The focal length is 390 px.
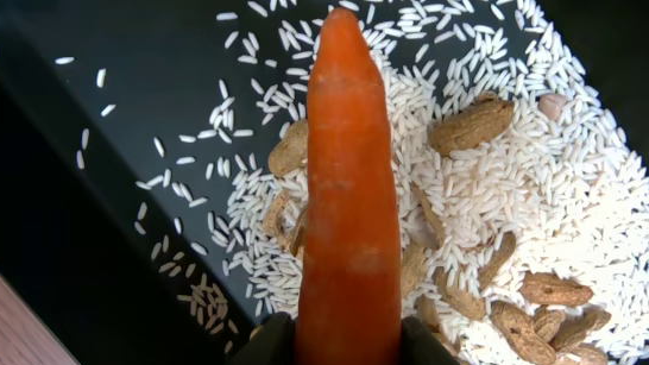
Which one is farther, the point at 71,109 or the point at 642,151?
the point at 71,109

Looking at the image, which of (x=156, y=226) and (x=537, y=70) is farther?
(x=156, y=226)

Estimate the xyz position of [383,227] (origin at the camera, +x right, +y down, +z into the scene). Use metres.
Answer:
(0.012, 0.009, 0.079)

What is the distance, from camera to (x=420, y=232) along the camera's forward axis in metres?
0.132

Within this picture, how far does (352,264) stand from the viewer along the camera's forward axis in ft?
0.248

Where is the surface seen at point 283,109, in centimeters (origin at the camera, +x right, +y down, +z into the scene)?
(-1.4, -2.6, 13.9)

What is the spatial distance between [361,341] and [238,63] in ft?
0.344

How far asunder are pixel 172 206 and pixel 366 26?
0.096 meters

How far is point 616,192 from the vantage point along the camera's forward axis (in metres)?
0.129

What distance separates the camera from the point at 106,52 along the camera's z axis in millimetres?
144

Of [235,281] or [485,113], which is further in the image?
[235,281]

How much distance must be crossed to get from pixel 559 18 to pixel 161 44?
13.7cm

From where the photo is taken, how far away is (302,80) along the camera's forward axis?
137mm

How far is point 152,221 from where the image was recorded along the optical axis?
14.9 cm

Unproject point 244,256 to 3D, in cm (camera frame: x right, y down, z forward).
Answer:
(-3.0, 2.8, 14.7)

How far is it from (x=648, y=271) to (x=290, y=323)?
133 millimetres

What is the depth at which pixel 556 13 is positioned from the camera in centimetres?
12.6

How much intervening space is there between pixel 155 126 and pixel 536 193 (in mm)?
138

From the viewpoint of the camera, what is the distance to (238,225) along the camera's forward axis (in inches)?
5.74

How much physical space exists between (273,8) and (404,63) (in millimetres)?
49

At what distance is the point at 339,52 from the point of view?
8.4 cm
